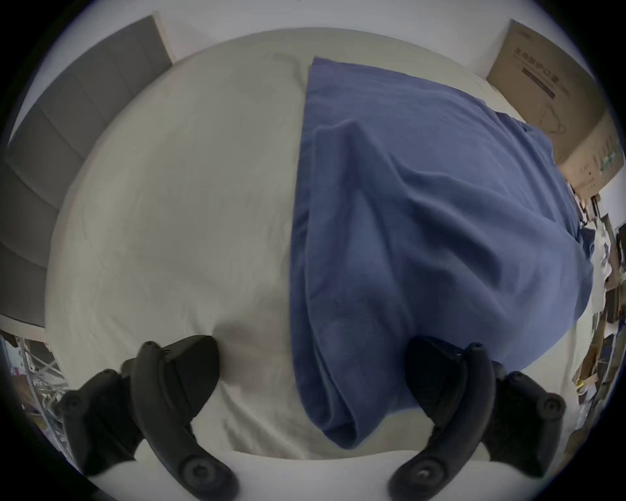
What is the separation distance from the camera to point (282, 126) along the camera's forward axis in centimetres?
11.7

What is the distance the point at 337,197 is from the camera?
9.4cm

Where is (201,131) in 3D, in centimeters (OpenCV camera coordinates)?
(-10.1, -10.8, 12.5)

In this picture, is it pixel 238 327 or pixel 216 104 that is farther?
pixel 216 104

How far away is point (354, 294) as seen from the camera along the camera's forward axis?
0.08 meters

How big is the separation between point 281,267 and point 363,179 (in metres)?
0.07

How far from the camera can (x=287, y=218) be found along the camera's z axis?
0.319ft

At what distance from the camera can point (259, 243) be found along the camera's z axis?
0.10 meters

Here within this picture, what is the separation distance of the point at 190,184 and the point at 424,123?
19.3 centimetres

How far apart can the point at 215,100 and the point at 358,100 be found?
5.98 inches

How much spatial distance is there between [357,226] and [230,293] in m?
0.07

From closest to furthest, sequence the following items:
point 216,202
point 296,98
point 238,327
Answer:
1. point 238,327
2. point 216,202
3. point 296,98

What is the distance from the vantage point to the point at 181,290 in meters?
0.09

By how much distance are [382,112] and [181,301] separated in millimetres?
200

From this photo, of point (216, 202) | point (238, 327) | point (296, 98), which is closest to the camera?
point (238, 327)

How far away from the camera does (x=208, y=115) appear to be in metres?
0.13

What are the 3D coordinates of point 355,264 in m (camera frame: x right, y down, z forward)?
(0.020, 0.006, 0.087)

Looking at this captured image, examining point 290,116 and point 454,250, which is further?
point 290,116

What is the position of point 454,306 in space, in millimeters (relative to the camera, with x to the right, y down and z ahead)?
(77, 30, 79)

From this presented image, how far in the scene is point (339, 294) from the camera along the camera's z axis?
0.278 ft

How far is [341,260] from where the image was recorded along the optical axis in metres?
0.09

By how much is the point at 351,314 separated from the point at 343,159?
0.09 m

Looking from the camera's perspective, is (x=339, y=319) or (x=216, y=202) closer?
(x=339, y=319)
